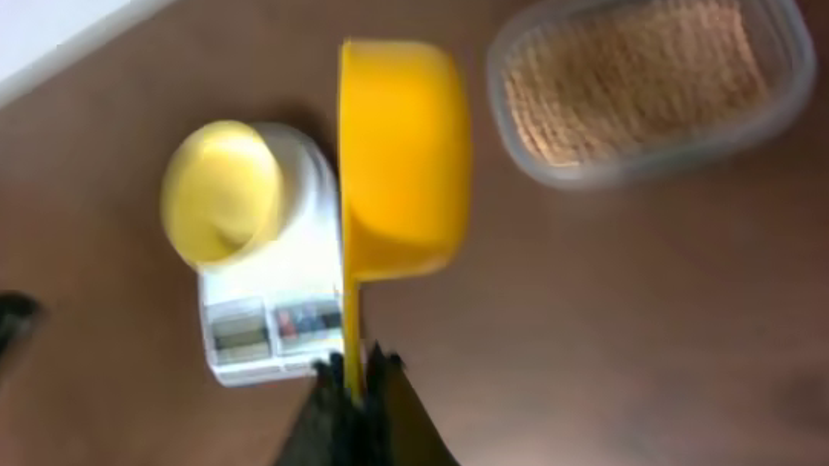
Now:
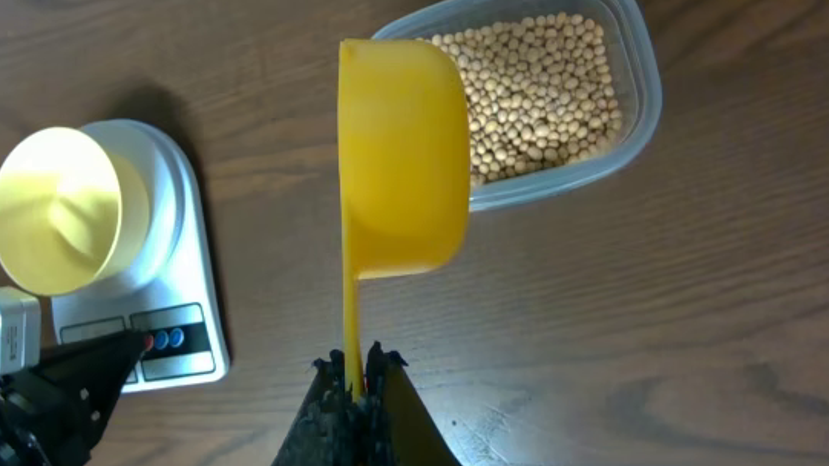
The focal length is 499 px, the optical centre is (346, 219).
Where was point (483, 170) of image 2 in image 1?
[615, 139]
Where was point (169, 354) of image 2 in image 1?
[302, 331]
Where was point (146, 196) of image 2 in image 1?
[292, 184]
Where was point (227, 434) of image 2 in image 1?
hidden
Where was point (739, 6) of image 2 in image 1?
out of view
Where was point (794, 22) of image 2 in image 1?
out of view
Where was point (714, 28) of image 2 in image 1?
out of view
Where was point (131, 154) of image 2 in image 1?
[279, 149]
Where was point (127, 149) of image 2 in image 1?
[277, 145]
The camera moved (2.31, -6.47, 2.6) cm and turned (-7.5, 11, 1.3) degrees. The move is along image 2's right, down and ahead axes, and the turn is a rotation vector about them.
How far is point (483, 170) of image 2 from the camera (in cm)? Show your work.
Match in image 1: (615, 139)
Lens distortion: small
Corrected for the turn = (615, 139) rotated by (7.5, -11, -1.3) degrees = (505, 74)
Disparity in y = 74 - 170 = -96 px
Pixels from centre = 74 - 219 = -145 px
Depth = (focal length * move down - pixels from centre * move ahead) / disparity = (499 * (-6.47) - (-145) * 2.6) / (-96) = (-3228.53 - (-377)) / (-96) = -2851.53 / (-96) = 29.7 cm
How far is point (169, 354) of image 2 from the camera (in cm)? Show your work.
Match in image 1: (302, 331)
Lens distortion: small
Corrected for the turn = (302, 331) rotated by (7.5, -11, -1.3) degrees = (206, 269)
Disparity in y = 269 - 354 = -85 px
Pixels from centre = 269 - 219 = 50 px
Depth = (focal length * move down - pixels from centre * move ahead) / disparity = (499 * (-6.47) - 50 * 2.6) / (-85) = (-3228.53 - 130) / (-85) = -3358.53 / (-85) = 39.5 cm
